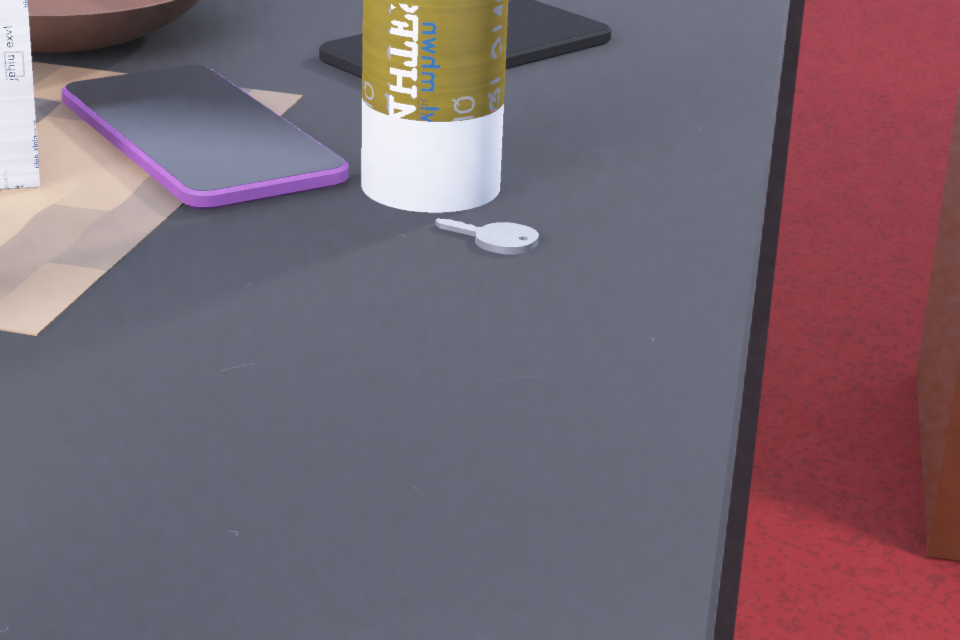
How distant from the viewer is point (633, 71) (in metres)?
0.982

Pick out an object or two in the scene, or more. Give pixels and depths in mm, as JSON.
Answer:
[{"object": "key", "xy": [496, 235], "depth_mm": 773}]

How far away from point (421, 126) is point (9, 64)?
0.558 feet

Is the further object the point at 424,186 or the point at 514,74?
the point at 514,74

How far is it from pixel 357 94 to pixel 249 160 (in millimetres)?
125

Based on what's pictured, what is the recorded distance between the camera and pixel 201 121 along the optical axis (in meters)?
0.865

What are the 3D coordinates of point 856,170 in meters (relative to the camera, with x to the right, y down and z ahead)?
(0.636, -0.252, 3.233)

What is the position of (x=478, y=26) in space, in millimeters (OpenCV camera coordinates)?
(-1, -118, 773)

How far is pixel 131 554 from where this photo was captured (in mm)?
557

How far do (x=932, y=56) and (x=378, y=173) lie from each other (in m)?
3.206

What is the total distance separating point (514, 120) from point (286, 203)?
15.0 centimetres

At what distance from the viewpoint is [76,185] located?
2.665 feet

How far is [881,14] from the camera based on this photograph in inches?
161.00

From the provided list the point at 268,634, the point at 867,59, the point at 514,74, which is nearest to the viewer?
the point at 268,634

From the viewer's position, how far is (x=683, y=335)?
703 mm

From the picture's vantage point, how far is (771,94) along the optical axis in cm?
95.7

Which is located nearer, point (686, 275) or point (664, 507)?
point (664, 507)

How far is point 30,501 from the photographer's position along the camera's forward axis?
1.909 feet
